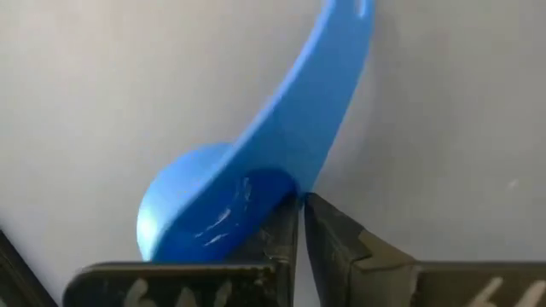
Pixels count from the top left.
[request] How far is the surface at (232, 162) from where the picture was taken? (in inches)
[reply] The camera is 3.7 inches from the surface at (232, 162).
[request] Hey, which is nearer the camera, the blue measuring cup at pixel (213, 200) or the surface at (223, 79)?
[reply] The blue measuring cup at pixel (213, 200), it seems.
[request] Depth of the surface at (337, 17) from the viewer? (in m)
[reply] Maybe 0.097 meters.
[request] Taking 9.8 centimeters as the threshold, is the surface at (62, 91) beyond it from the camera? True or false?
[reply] True.
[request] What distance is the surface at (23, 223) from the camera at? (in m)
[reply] Somewhere near 0.185 meters.
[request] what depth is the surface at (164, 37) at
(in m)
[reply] Approximately 0.141 meters.
